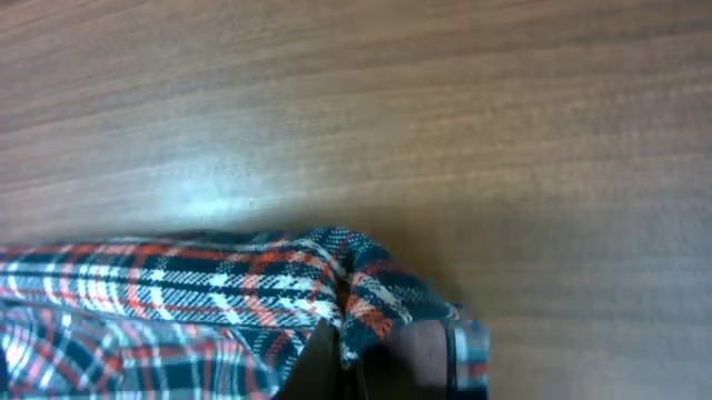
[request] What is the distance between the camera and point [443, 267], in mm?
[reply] About 176 millimetres from the camera.
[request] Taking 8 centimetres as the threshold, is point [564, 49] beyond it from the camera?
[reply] yes
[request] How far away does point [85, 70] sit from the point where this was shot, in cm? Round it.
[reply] The camera is 24 centimetres from point [85, 70].
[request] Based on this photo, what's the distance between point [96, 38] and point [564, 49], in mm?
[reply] Approximately 279 millimetres.
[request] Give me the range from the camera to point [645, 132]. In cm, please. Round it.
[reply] I'd estimate 15 centimetres.
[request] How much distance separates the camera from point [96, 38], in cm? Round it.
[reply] About 24 centimetres.
